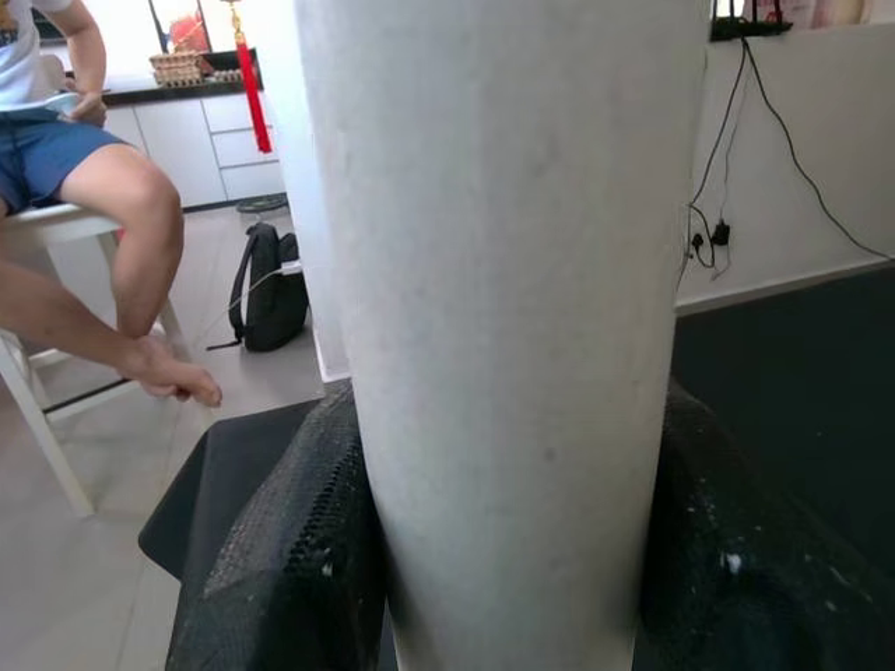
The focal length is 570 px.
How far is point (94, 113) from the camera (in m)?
1.097
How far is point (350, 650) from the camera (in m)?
0.062
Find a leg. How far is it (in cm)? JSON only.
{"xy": [518, 280], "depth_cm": 5.1}
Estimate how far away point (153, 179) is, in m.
0.979
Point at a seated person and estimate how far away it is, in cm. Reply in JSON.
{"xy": [99, 182], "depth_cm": 95.6}
